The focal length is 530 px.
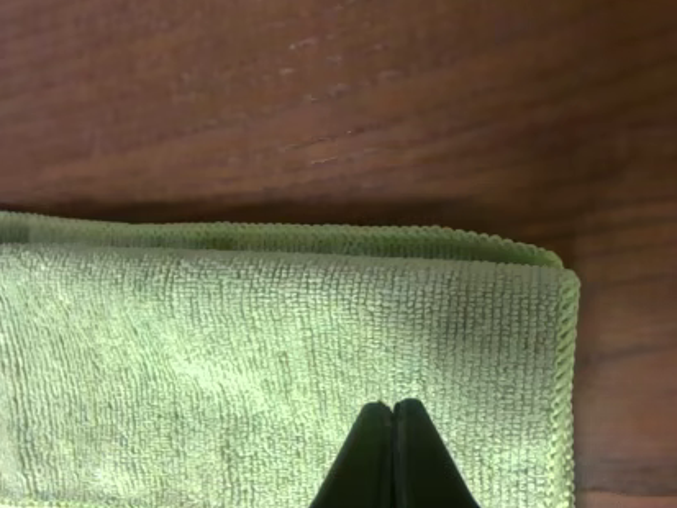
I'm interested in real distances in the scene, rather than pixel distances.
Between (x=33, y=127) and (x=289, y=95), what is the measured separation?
9.0cm

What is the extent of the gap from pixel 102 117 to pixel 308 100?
6.9 centimetres

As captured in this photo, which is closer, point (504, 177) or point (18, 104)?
point (504, 177)

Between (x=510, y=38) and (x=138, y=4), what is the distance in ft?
0.370

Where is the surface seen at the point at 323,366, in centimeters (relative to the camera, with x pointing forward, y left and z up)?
(14.1, 0.3, -2.9)

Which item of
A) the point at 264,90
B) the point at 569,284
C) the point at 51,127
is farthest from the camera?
the point at 51,127

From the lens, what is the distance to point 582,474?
0.453 ft

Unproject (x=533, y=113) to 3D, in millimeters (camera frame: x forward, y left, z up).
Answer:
(135, -51, 37)

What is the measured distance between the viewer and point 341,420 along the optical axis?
143 millimetres

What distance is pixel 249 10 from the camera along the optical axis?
15.6 cm

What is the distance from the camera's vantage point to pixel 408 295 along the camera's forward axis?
13.1 cm

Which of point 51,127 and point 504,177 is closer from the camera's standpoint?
point 504,177

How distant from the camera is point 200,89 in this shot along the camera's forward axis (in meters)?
0.163

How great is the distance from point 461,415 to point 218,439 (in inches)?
2.76

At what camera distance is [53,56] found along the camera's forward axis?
0.178 metres

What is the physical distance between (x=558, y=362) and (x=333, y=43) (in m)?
0.105

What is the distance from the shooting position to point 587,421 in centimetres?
13.7

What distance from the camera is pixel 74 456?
17.2 centimetres

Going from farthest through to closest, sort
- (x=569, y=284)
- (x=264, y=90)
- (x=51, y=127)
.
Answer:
(x=51, y=127) → (x=264, y=90) → (x=569, y=284)

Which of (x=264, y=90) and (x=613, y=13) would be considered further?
(x=264, y=90)

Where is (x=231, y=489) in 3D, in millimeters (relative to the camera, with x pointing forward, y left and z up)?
(157, 30, -68)

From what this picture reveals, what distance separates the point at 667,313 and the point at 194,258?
0.415 feet

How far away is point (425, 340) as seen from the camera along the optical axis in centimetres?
13.1
